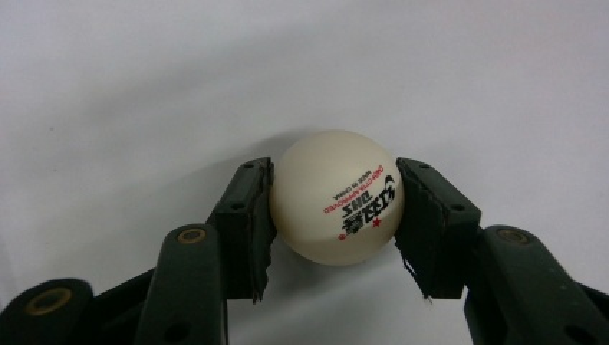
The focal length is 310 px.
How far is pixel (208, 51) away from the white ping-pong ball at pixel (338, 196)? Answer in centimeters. 8.6 centimeters
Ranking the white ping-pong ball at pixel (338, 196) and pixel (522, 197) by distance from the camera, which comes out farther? Pixel (522, 197)
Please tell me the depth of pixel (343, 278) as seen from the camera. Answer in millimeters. 111 millimeters
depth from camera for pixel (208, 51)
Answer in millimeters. 120 millimeters
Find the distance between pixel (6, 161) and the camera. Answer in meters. 0.110 meters
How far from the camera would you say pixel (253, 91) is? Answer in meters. 0.119 meters
